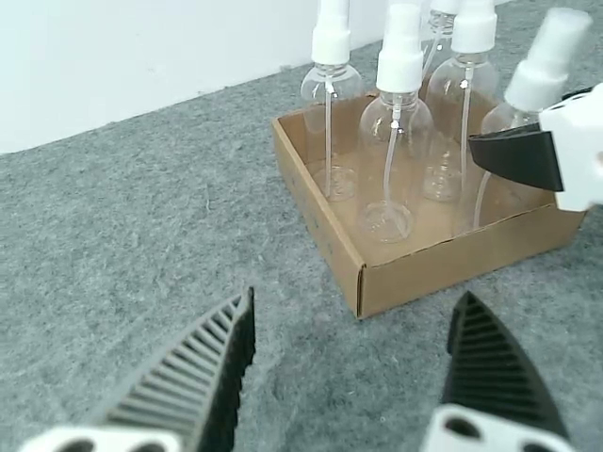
- Looking at this photo, is the surface at (135, 94) or the surface at (8, 43) farther from where the picture was taken? Answer in JSON.
- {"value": "surface at (135, 94)"}
- Looking at this photo, is the surface at (161, 342) or the surface at (402, 394) farther from where the picture was taken? Answer in JSON.
- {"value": "surface at (161, 342)"}
- Looking at this photo, is the surface at (406, 393) or the surface at (108, 53) farther from where the picture was taken? Answer in JSON.
- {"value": "surface at (108, 53)"}
- So how far is the surface at (8, 43) from the surface at (108, 53)? Answer in cm. Answer in JSON.
- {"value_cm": 8}
- Say the depth of the surface at (314, 327). Answer in cm. Answer in JSON.
- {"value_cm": 23}
- Determine the distance from the surface at (135, 94) to the surface at (314, 327). Answer in cm. Answer in JSON.
- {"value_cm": 30}
- Roughly how far is the surface at (406, 393) from the surface at (161, 342) in the actual scene? Answer in cm. Answer in JSON.
- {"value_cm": 13}
